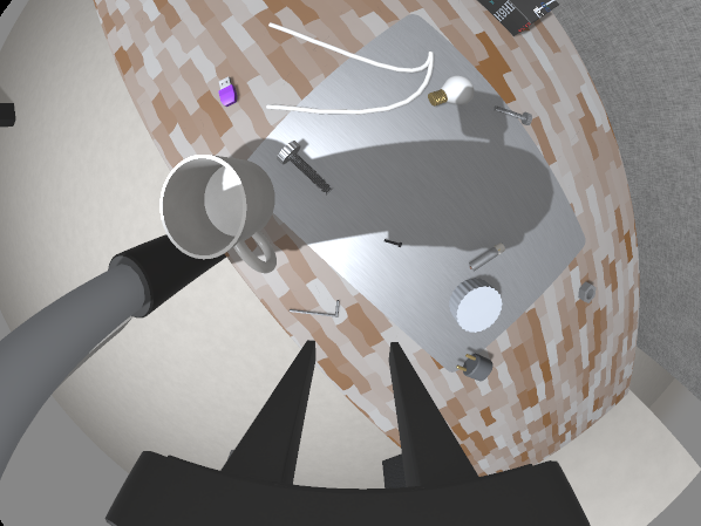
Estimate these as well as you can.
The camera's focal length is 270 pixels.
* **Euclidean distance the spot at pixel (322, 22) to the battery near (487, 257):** 0.302 meters
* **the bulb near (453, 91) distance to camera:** 0.201 meters
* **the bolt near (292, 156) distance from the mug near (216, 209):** 0.099 meters
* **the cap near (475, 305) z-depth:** 0.262 meters
